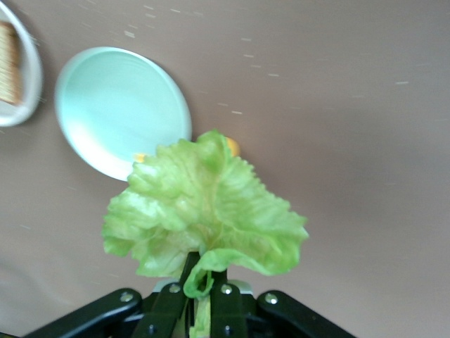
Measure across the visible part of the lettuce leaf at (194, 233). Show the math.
Real size ~ 8.4 cm
Edges: (152, 276), (255, 174)
Apparent size = sqrt((255 - 152)**2 + (276 - 174)**2) = 145 px
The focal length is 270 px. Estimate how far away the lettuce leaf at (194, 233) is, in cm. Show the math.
Depth = focal length * real size / apparent size = 270 * 8.4 / 145 = 15.6 cm
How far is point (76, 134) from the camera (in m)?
0.421
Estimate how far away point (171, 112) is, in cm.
39.5
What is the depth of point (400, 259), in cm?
46.1
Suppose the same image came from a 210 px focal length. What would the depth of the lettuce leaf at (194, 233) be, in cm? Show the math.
Depth = focal length * real size / apparent size = 210 * 8.4 / 145 = 12.2 cm
